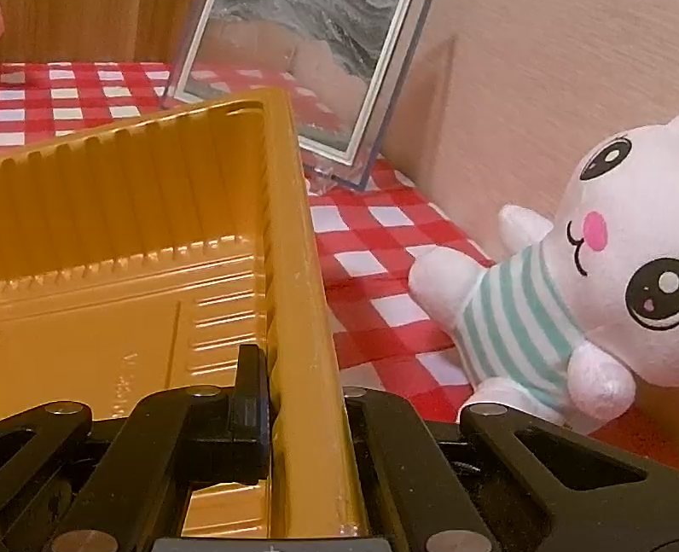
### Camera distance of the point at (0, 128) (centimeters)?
48.4

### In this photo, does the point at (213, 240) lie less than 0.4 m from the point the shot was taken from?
Yes

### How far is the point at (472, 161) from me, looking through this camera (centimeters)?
47.6

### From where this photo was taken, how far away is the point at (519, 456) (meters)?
0.077

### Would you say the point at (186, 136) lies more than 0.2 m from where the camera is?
Yes

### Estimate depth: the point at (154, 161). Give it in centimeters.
27.8

